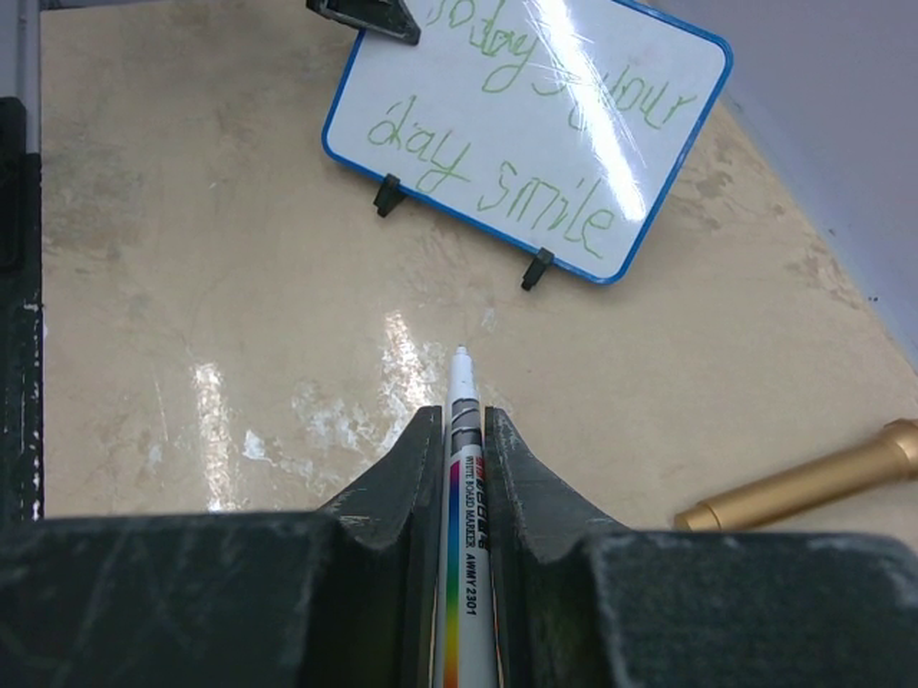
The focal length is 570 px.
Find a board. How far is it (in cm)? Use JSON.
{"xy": [542, 121], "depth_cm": 47.0}
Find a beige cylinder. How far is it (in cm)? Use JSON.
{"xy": [884, 459], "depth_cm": 41.8}
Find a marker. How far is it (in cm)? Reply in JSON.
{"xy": [464, 651], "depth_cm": 9.2}
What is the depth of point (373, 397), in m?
0.437
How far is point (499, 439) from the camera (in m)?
0.119
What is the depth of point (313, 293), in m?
0.474
